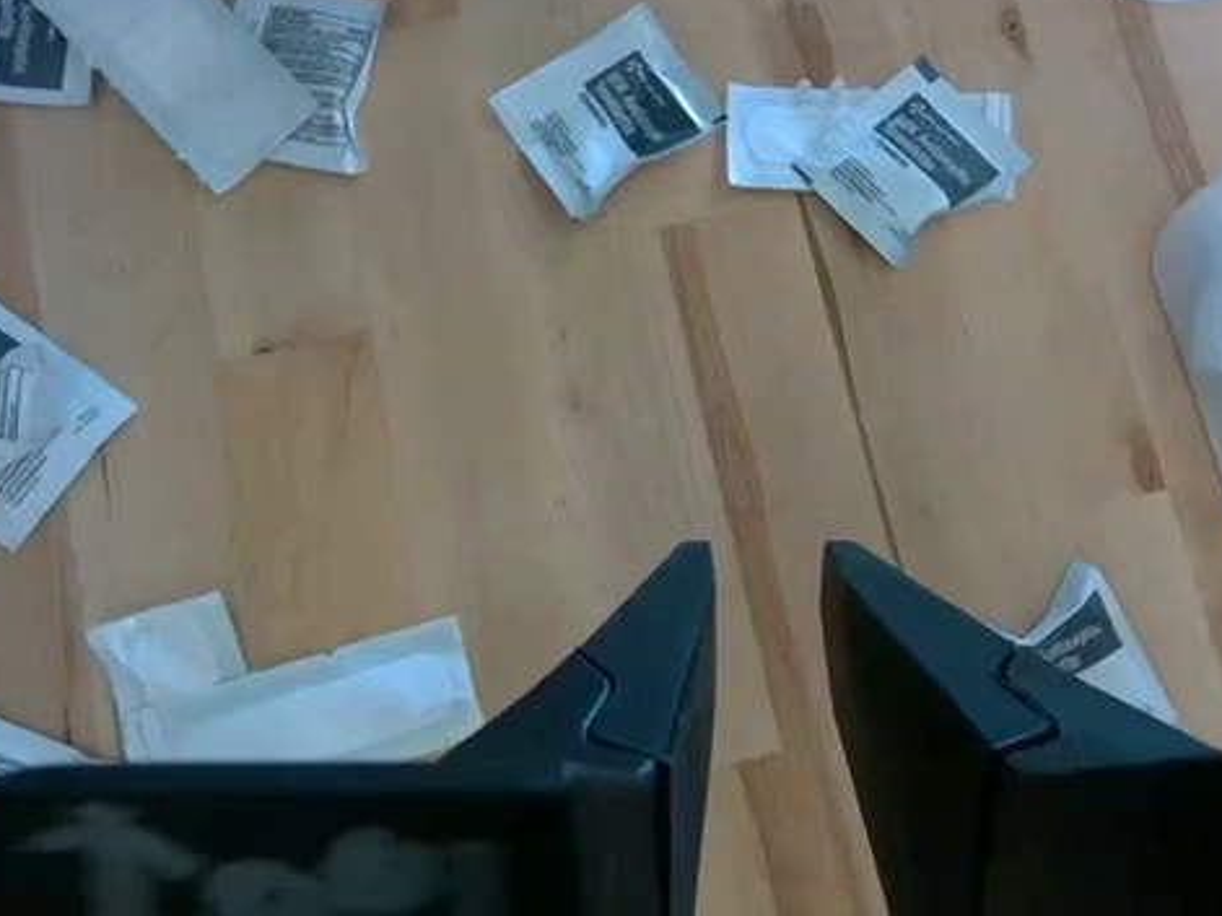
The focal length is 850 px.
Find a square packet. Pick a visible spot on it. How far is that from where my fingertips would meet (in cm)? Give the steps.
Where the fingertips would meet: pixel (789, 588), depth ≈ 10.9 cm
Square packet: pixel (611, 110), depth ≈ 25.5 cm
Ahead = object depth - fingertip depth = 25.5 - 10.9 = 14.6 cm
Right of the fingertips ≈ -3.9 cm
Down from the fingertips ≈ -11.9 cm
Distance = √(ahead² + right² + down²) = √(14.6² + (-3.9)² + (-11.9)²) = 19.2 cm
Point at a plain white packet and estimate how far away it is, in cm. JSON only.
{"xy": [219, 97], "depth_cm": 24.7}
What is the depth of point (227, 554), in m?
0.23
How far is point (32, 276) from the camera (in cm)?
23.8
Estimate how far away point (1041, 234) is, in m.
0.26
